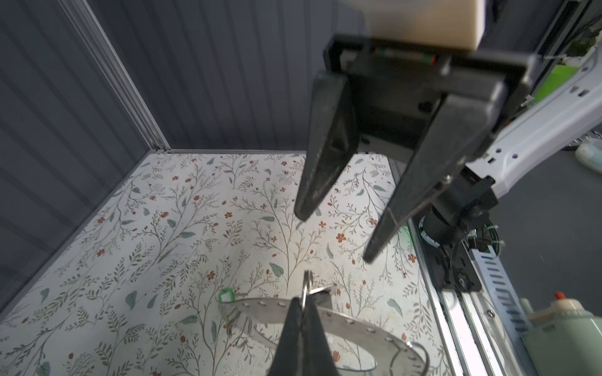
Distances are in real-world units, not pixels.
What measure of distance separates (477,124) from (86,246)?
0.643 metres

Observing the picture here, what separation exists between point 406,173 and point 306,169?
0.052 meters

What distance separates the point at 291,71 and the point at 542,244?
23.87 inches

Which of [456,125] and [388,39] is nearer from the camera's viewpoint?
[456,125]

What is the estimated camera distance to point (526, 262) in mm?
364

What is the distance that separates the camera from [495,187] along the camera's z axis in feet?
0.917

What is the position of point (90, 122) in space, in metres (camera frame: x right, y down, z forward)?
(-0.517, -0.150, 0.517)

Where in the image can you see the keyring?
(358, 325)

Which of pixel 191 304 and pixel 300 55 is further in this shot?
pixel 300 55

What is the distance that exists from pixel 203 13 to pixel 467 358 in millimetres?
745

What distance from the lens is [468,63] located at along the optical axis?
97mm

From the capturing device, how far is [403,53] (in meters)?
0.108

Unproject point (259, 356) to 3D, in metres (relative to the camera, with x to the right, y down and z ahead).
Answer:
(-0.060, 0.224, 0.300)

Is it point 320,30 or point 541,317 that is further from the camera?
point 320,30

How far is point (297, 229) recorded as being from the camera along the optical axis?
0.437 meters

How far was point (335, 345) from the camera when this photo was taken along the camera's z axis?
0.992ft

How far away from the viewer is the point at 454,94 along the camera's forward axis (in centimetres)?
9.2

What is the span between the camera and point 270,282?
0.369m
